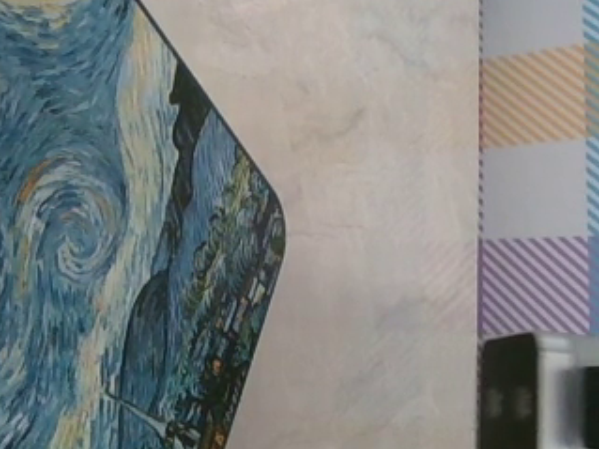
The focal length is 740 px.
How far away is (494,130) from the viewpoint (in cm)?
72.8

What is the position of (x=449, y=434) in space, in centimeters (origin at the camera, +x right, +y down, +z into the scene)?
(10.9, 15.6, 55.9)

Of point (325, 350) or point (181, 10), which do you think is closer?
point (181, 10)

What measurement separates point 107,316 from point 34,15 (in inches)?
2.26

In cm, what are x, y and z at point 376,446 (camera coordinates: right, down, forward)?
(4.5, 13.1, 44.2)

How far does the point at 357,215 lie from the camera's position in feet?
1.42

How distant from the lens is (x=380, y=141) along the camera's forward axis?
1.528ft

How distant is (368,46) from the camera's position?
1.500 ft

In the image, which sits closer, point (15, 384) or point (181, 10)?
point (15, 384)

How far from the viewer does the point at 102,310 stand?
0.14m

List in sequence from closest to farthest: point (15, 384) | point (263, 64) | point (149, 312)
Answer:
point (15, 384), point (149, 312), point (263, 64)

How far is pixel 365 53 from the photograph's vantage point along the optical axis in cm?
45.3

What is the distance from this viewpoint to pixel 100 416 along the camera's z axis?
0.14 meters

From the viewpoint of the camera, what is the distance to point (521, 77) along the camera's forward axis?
28.55 inches

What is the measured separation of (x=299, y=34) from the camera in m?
0.38

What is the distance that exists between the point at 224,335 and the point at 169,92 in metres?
0.06

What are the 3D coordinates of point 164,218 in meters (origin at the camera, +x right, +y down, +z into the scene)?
(-0.029, -0.001, 0.157)

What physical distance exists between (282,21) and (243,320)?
22.0 centimetres

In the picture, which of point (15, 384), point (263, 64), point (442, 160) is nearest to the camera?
point (15, 384)

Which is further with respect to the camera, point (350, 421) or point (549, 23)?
point (549, 23)

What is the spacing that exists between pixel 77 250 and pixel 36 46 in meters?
0.04

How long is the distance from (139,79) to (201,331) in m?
0.06

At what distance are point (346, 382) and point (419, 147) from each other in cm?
19.2
